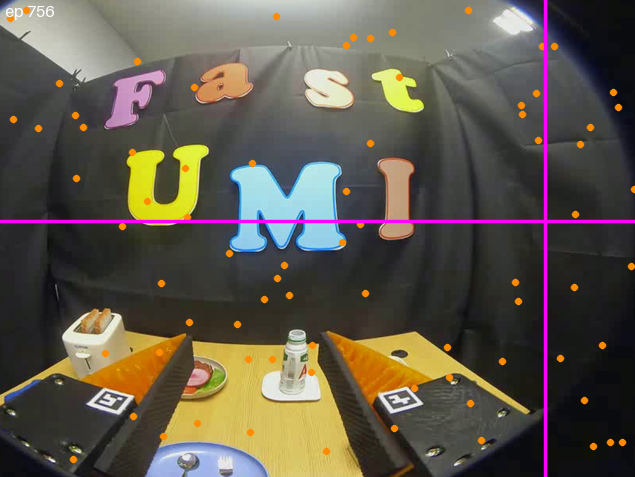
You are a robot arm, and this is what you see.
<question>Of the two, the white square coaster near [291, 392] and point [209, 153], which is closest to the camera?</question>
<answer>the white square coaster near [291, 392]</answer>
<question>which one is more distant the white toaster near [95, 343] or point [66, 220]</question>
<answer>point [66, 220]</answer>
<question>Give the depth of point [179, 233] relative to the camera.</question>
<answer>about 74.6 centimetres</answer>
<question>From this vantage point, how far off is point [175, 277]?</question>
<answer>about 74.9 centimetres</answer>
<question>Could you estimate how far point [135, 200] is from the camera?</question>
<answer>about 71.8 centimetres</answer>
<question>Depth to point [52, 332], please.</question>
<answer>about 62.6 centimetres</answer>
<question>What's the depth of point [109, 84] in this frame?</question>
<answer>about 66.3 centimetres</answer>
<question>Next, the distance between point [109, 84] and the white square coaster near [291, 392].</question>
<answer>about 148.8 centimetres</answer>
